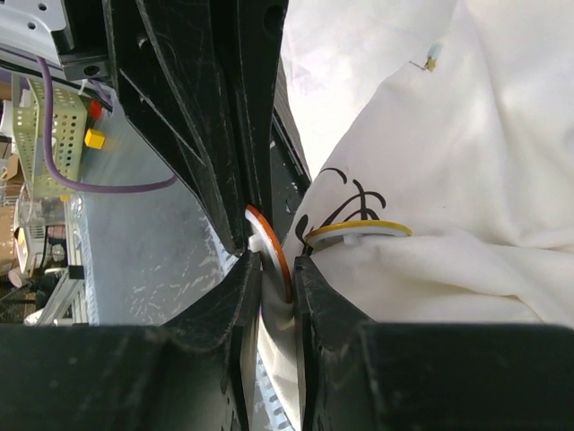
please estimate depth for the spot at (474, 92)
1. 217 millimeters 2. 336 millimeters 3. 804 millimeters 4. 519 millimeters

1. 217 millimeters

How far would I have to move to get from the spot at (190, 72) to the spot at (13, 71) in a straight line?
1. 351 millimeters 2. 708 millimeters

2. 708 millimeters

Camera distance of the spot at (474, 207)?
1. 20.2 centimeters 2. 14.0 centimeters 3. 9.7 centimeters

1. 20.2 centimeters

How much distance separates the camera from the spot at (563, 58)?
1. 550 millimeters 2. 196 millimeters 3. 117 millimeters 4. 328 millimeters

2. 196 millimeters

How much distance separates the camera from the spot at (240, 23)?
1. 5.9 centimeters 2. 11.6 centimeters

2. 11.6 centimeters

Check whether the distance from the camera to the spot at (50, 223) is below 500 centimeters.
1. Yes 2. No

1. Yes

